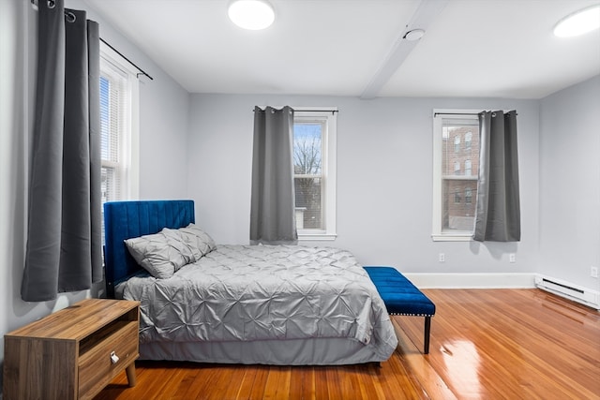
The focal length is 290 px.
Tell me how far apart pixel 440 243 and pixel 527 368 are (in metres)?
1.91

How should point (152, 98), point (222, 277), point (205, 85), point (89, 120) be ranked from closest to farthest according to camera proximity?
point (89, 120) < point (222, 277) < point (152, 98) < point (205, 85)

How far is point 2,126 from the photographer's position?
4.86 feet

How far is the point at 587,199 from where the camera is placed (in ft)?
10.9

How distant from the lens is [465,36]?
2414 mm

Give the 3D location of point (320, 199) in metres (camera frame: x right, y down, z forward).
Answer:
(0.27, -0.01, 3.91)

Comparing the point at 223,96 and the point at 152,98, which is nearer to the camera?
the point at 152,98

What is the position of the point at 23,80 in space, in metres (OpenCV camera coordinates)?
(-1.51, -0.66, 1.58)

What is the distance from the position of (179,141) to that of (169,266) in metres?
1.85

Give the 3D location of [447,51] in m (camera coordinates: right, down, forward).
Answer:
(1.36, -1.37, 2.66)

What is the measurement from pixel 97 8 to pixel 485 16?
2854mm

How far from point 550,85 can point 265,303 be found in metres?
4.12

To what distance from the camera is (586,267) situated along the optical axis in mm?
3338

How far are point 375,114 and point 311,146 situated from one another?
0.95 meters

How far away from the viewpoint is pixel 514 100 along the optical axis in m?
3.92

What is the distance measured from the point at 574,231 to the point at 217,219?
4.40m

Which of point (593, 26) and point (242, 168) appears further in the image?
point (242, 168)

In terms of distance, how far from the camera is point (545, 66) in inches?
117

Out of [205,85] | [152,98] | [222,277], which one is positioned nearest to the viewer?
[222,277]

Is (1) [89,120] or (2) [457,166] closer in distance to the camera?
(1) [89,120]

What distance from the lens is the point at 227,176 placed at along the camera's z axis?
3820mm

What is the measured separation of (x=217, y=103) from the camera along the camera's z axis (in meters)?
3.80

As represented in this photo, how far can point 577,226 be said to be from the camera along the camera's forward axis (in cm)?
345
